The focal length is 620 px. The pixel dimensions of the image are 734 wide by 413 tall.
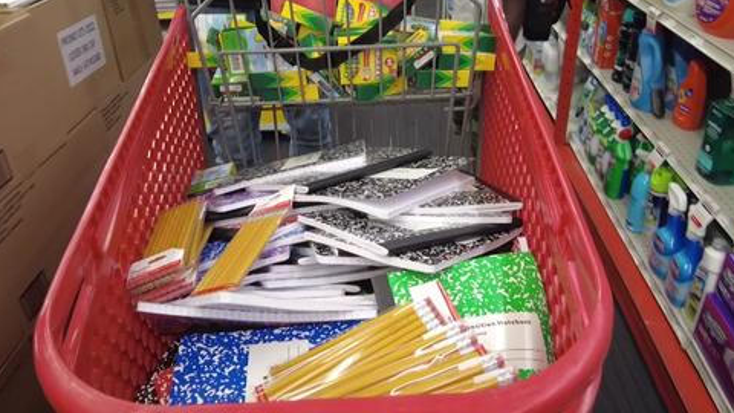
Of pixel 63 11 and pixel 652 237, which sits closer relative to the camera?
pixel 63 11

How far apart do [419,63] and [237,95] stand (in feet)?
1.33

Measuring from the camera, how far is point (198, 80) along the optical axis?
1.40 m

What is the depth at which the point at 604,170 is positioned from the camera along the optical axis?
7.95 feet

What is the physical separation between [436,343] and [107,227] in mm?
469

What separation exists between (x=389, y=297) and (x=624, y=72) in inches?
69.2

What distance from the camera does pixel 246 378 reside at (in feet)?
2.95

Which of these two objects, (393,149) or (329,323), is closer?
(329,323)

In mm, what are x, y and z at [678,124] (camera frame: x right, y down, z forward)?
(1011, -266, 2004)

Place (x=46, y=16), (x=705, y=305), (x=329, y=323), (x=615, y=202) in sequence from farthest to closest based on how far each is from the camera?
(x=615, y=202)
(x=705, y=305)
(x=46, y=16)
(x=329, y=323)

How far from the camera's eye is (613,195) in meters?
2.34

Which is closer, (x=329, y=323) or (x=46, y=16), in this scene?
(x=329, y=323)

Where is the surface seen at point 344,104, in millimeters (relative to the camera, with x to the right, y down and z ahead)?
(-49, -224, 1351)

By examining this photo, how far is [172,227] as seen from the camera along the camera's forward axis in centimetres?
108

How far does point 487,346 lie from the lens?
0.82 metres

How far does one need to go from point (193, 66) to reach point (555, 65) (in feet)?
8.46

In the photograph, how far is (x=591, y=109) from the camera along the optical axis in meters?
2.65

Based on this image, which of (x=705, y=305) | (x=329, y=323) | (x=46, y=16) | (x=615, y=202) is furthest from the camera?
(x=615, y=202)

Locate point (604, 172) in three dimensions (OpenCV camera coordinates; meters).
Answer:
(0.93, -0.14, 2.42)

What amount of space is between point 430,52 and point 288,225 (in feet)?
1.67

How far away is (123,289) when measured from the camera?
914 mm

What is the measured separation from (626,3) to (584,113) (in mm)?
510

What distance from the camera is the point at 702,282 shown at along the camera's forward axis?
5.27 feet
